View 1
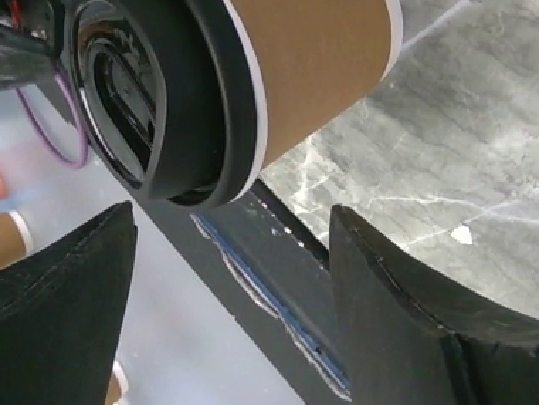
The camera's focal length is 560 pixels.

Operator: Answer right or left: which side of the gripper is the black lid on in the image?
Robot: Left.
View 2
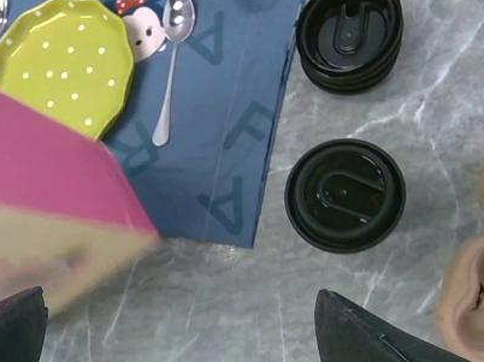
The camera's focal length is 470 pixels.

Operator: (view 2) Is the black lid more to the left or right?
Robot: Right.
